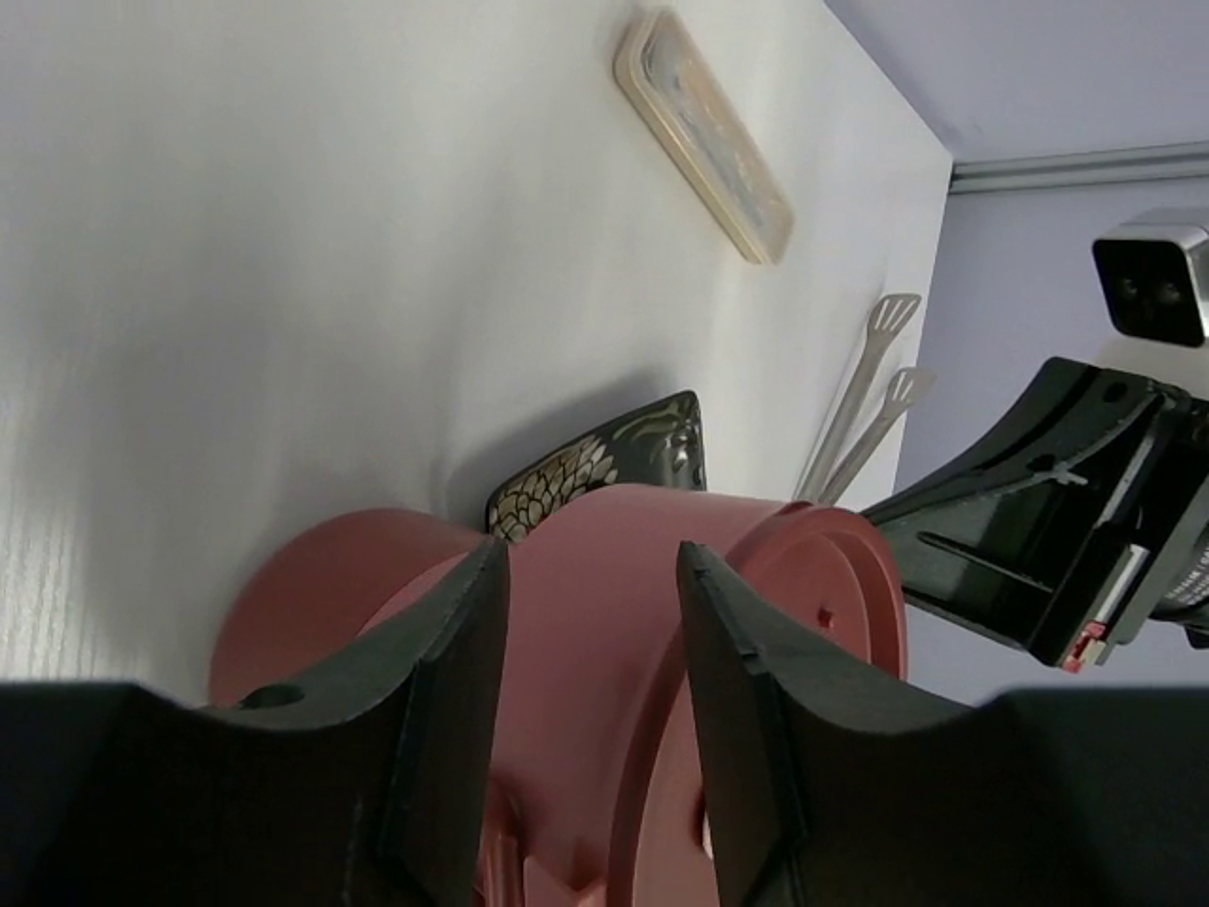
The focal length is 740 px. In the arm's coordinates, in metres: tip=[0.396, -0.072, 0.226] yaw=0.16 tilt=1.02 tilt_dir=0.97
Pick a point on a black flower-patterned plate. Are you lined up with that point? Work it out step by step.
Black flower-patterned plate: at (652, 444)
Going straight down, the gripper lands at: (196, 434)
Offset right in the image ≈ 0.262 m
Offset up in the image ≈ -0.034 m
Image right, in the arm's axes = (cos(yaw), sin(yaw)) = (cos(0.16), sin(0.16)) = (0.987, 0.159)
Image up, in the arm's axes = (-sin(yaw), cos(yaw)) = (-0.159, 0.987)
Move = offset right × image right + offset up × image up = 0.262 × (0.987, 0.159) + (-0.034) × (-0.159, 0.987) = (0.264, 0.008) m
New position = tip + move = (0.396, -0.072) + (0.264, 0.008) = (0.660, -0.064) m
Distance to move = √(0.264² + 0.008²) = 0.264 m
Lined up (within 0.02 m)? 0.264 ≥ 0.02, so no
